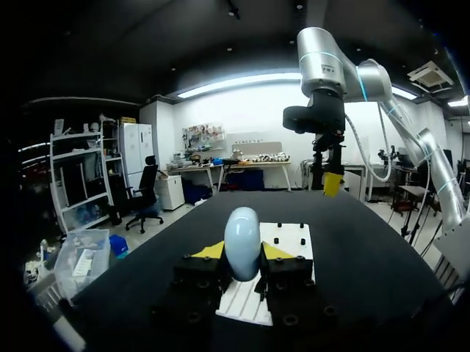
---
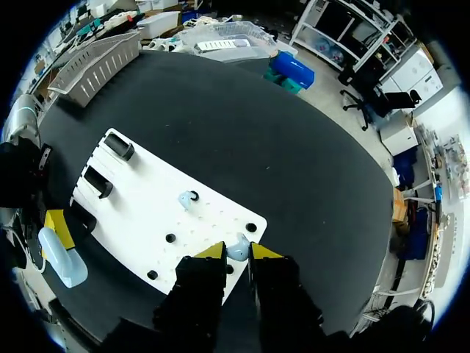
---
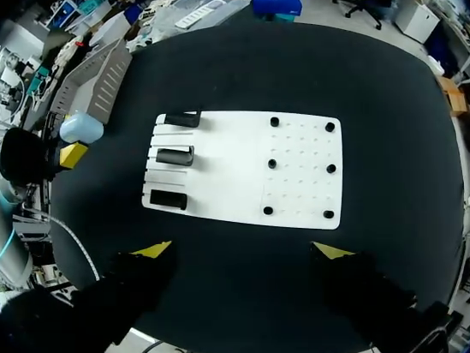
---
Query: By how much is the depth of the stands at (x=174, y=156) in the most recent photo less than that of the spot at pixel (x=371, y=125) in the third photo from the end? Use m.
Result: 2.08 m
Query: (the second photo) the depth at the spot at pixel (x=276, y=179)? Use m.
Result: Approx. 0.22 m
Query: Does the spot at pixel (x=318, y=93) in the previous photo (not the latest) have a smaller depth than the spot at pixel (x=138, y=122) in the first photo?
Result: Yes
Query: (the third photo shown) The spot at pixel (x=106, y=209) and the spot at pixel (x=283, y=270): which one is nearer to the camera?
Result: The spot at pixel (x=283, y=270)
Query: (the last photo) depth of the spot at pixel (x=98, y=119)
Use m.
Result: Approx. 0.30 m
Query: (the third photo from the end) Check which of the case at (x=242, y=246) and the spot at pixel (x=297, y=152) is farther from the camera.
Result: The spot at pixel (x=297, y=152)
